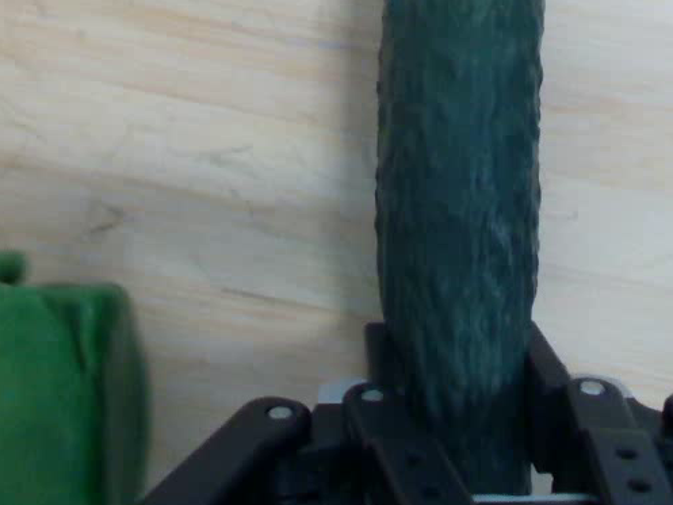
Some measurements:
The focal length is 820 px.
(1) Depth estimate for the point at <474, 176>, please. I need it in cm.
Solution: about 16.0 centimetres
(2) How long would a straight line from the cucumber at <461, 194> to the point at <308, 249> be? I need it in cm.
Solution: about 5.5 centimetres
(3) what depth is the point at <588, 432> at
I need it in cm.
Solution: about 12.7 centimetres
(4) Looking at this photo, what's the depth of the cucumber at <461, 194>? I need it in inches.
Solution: about 6.3 inches
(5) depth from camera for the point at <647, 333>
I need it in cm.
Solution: about 20.4 centimetres
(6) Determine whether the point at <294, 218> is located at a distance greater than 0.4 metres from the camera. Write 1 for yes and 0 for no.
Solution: 0
